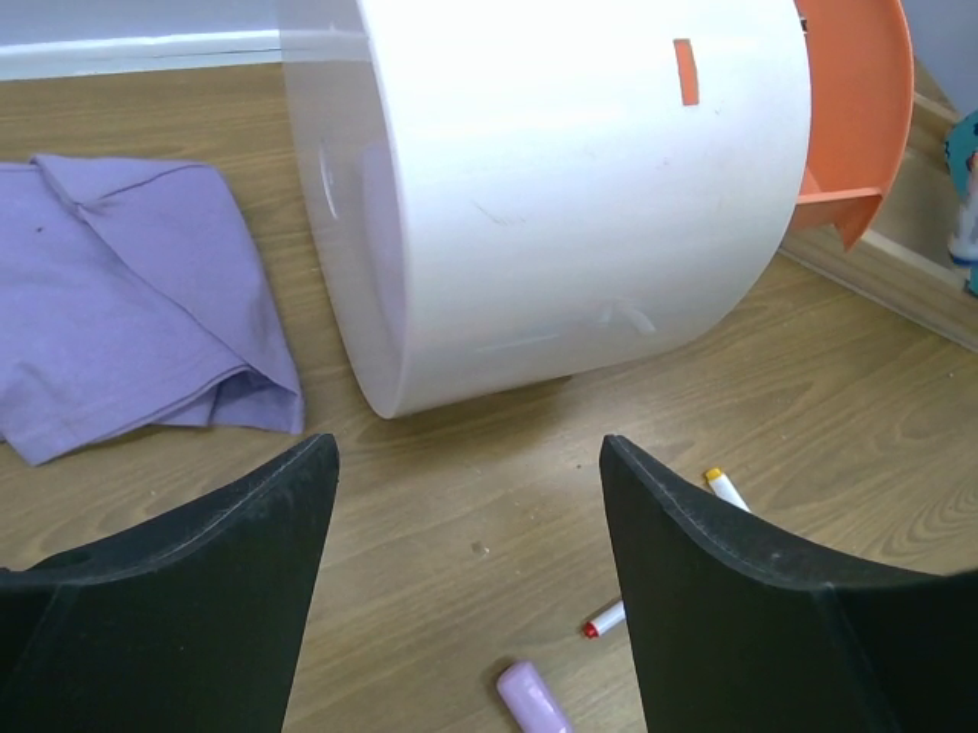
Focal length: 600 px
The separation between the fingertips and the purple cloth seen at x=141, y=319 measures 26 centimetres.
